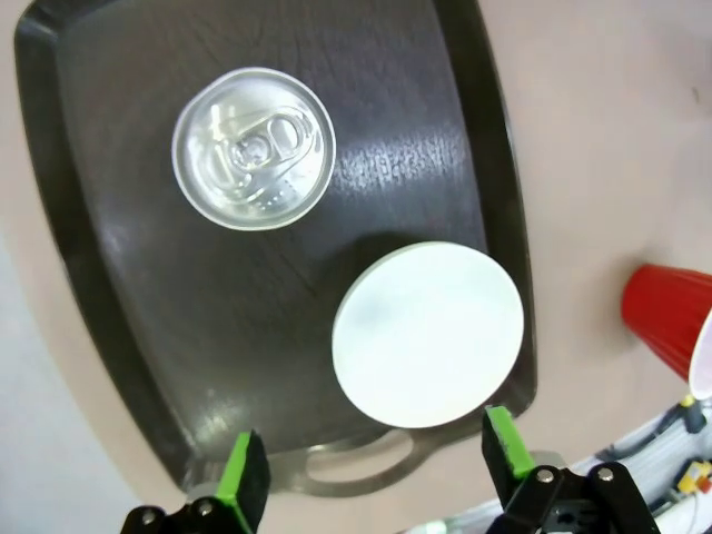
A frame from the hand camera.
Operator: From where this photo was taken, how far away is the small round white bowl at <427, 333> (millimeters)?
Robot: 217 mm.
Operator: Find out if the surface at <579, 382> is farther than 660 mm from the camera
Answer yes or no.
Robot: No.
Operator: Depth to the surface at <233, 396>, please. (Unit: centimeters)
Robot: 26.8 cm.
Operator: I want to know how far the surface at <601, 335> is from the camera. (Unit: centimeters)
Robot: 30.8 cm.
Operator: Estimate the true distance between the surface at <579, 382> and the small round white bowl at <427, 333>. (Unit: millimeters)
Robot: 204 mm.
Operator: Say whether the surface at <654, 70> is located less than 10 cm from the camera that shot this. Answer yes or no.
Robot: No.
